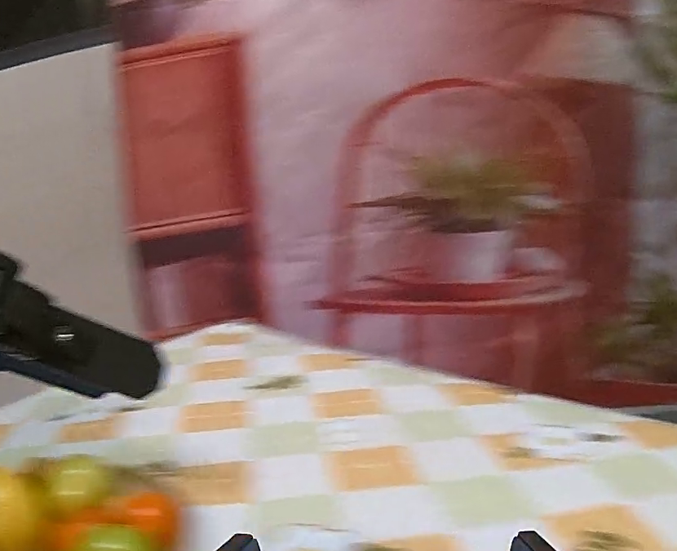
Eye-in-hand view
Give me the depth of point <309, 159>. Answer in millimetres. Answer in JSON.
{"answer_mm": 928}
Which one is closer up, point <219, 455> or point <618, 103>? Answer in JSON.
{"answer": "point <219, 455>"}
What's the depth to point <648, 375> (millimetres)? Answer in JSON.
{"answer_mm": 1047}
